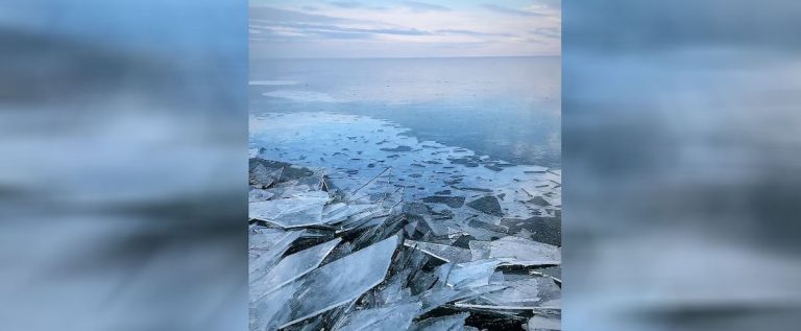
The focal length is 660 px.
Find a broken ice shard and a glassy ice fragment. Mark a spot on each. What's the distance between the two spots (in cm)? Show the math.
Broken ice shard: at (519, 294), depth ≈ 366.6 cm
Glassy ice fragment: at (291, 268), depth ≈ 370.7 cm
Offset in the image plane ≈ 127.6 cm
Depth offset = 370.7 − 366.6 = 4.1 cm
Distance = √(offset in the image plane² + depth offset²) = √(127.6² + 4.1²) = 127.7 cm
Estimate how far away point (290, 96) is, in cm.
366.0
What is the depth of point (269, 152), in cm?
369.9
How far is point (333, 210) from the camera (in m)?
3.742
